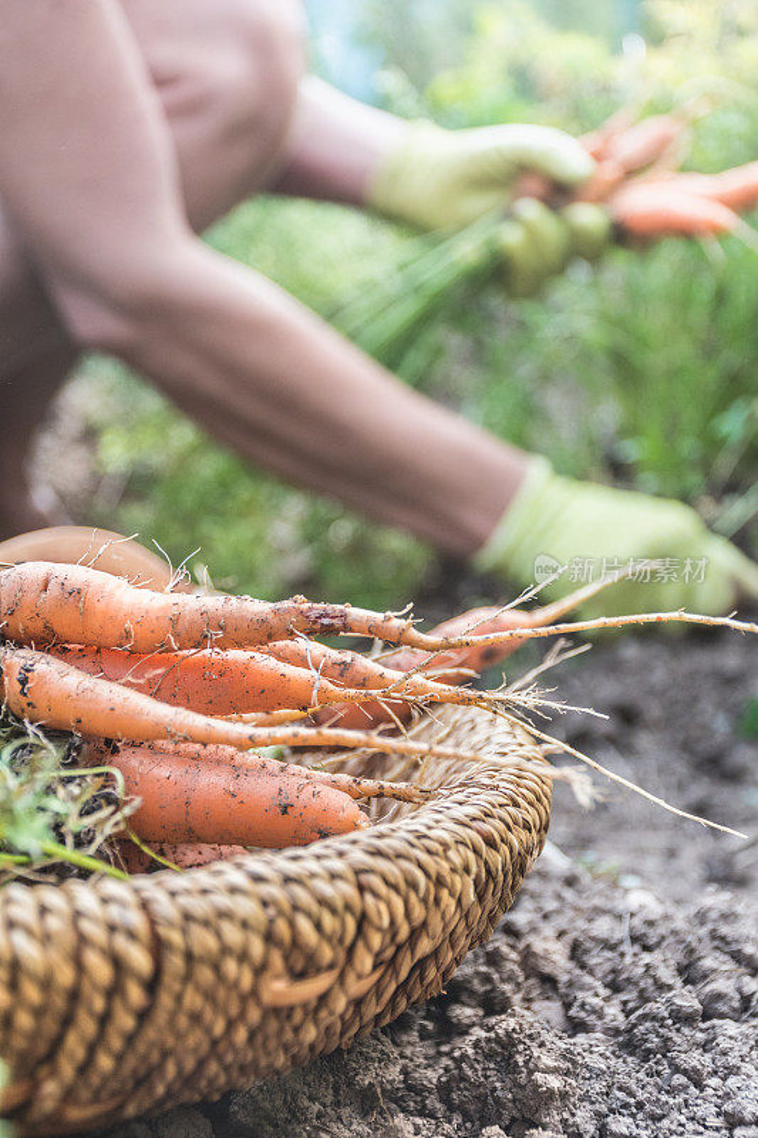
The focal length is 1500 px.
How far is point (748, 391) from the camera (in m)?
1.14
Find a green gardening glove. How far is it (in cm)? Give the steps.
Pixel: (489, 185)
Endpoints: (384, 157), (609, 231)
Span in the image = sqrt((609 - 384)^2 + (231 - 157)^2) = 237 px
Actual span ≈ 16.4 cm
Distance = focal length * actual span / span in the image = 1500 * 16.4 / 237 = 103.8 cm
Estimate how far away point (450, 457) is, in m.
0.93
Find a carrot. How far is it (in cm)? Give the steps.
Pixel: (251, 680)
Endpoints: (50, 650), (485, 697)
Span in the image = sqrt((485 - 50)^2 + (697 - 650)^2) = 438 px
Actual span ≈ 18.3 cm
Distance = focal length * actual span / span in the image = 1500 * 18.3 / 438 = 62.7 cm
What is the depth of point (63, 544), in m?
0.64
